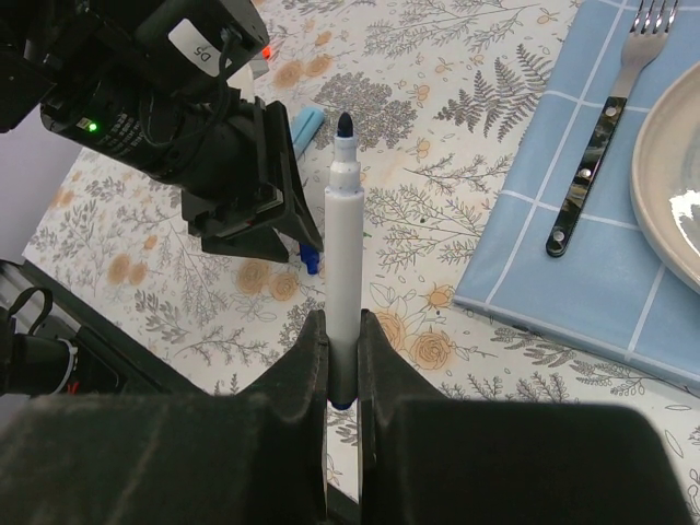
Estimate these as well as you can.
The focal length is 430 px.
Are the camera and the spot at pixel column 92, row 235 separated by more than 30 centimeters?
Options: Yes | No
Yes
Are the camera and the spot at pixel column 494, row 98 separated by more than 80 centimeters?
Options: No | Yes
No
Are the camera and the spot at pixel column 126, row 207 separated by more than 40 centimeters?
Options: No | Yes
Yes
